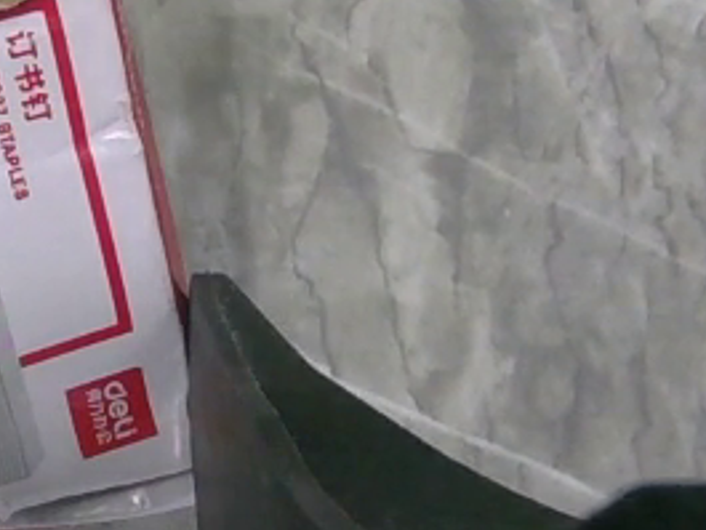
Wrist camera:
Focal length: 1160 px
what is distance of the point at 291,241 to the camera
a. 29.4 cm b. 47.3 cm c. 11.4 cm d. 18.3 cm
d
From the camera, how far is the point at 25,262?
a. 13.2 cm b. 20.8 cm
a
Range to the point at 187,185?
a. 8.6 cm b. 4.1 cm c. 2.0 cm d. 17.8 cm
d
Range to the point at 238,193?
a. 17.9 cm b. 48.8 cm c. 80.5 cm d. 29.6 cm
a
